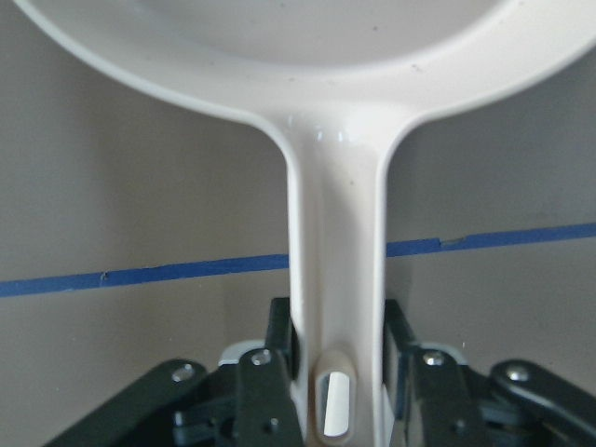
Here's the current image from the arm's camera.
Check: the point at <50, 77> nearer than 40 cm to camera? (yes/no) yes
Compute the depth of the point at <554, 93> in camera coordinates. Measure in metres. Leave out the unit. 0.226
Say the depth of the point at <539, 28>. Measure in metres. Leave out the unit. 0.169
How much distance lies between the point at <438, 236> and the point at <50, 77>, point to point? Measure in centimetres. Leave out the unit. 20.9
